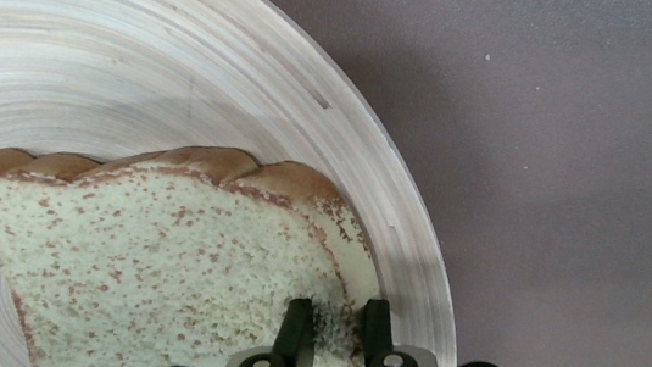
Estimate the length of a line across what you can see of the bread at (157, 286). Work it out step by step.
Real size ≈ 12.4 cm
Edge pixels: (9, 282), (378, 292)
Size in pixels = √((378 - 9)² + (292 - 282)²) = 369 px
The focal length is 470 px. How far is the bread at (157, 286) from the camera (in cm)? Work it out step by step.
Distance from the camera = focal length × real size / size in pixels = 470 × 12.4 / 369 = 15.8 cm
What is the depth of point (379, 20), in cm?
16.7
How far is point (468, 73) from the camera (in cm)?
17.1
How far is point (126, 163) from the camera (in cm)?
14.5
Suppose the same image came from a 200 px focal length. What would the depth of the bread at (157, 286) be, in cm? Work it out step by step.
Distance from the camera = focal length × real size / size in pixels = 200 × 12.4 / 369 = 6.7 cm
